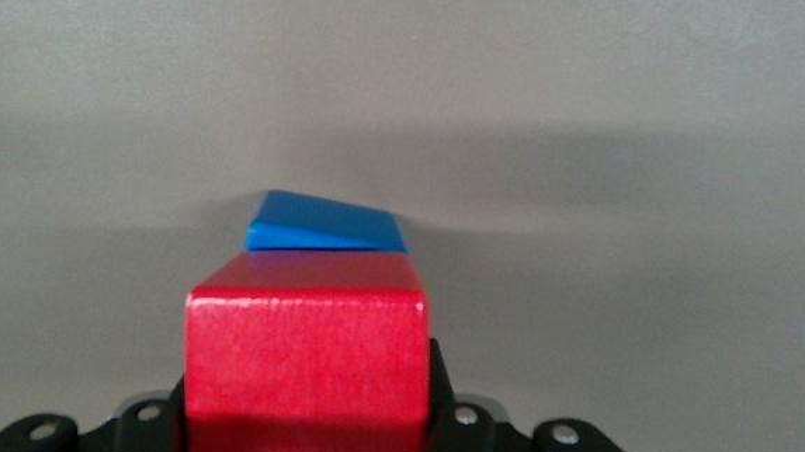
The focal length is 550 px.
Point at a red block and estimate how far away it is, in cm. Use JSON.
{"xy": [309, 350], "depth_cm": 11.7}
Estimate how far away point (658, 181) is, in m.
0.216
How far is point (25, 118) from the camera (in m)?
0.205
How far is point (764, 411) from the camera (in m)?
0.236
